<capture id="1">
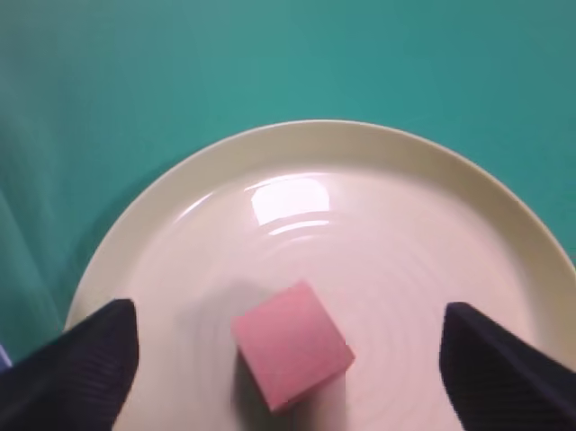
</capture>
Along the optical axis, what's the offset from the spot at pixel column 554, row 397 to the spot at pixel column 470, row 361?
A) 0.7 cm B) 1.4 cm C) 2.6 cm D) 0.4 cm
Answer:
C
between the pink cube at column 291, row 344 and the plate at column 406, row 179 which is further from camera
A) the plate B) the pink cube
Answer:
A
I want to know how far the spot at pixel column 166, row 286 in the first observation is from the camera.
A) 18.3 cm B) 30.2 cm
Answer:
A
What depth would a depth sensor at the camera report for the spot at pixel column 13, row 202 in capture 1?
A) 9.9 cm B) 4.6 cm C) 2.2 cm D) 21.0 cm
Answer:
D
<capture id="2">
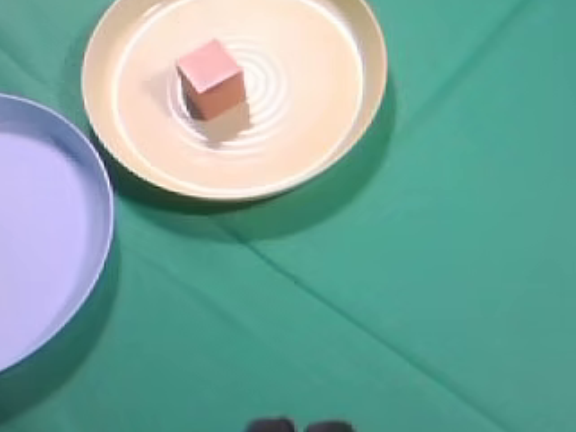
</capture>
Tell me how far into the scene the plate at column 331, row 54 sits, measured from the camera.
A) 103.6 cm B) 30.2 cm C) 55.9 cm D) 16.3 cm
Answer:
C
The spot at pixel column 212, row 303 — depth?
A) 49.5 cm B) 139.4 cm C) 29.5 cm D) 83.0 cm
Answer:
A
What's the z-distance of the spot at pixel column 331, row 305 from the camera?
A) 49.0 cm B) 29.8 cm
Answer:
A
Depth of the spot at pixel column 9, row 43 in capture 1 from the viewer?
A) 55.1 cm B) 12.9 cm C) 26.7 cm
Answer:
C
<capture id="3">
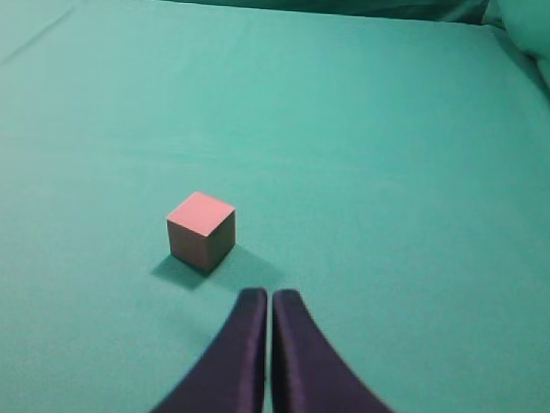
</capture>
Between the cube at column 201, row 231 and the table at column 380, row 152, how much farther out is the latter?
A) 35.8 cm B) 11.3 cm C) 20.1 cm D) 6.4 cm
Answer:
B
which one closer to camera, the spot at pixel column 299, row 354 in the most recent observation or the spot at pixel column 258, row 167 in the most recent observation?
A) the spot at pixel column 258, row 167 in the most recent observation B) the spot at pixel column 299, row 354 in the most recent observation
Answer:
B
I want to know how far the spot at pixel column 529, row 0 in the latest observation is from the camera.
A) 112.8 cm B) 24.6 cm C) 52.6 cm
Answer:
C
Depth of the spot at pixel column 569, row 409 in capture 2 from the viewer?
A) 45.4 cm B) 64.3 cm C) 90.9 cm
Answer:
A
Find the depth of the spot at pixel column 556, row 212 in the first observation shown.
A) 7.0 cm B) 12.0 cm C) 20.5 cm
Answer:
C
